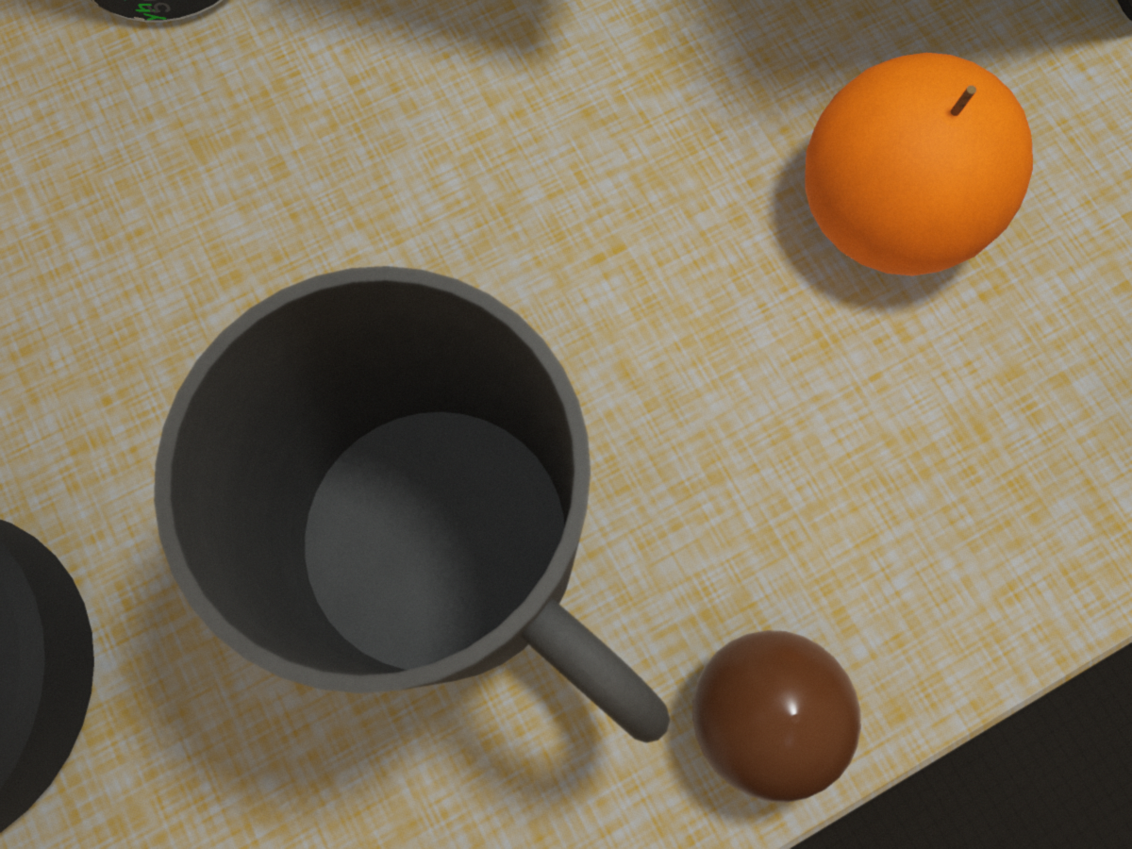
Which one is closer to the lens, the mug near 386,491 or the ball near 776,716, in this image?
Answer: ball
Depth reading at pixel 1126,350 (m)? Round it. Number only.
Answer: 0.30
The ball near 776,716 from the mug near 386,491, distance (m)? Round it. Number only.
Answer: 0.13
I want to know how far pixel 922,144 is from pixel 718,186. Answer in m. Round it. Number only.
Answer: 0.07
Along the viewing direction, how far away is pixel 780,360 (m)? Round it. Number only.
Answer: 0.30
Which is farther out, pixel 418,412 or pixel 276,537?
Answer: pixel 418,412
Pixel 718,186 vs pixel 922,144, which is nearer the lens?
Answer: pixel 922,144
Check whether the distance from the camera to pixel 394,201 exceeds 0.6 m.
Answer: No
